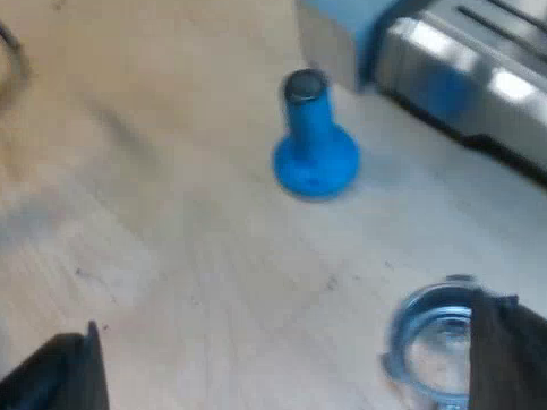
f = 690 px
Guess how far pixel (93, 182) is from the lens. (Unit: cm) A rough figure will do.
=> The depth is 45 cm.
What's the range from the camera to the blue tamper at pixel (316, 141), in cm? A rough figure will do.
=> Depth: 38 cm.
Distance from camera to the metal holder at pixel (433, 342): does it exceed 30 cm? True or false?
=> true
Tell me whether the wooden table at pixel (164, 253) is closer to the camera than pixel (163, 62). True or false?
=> true
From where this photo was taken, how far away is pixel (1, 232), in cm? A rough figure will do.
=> Maybe 44 cm.
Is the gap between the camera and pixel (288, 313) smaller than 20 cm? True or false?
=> false
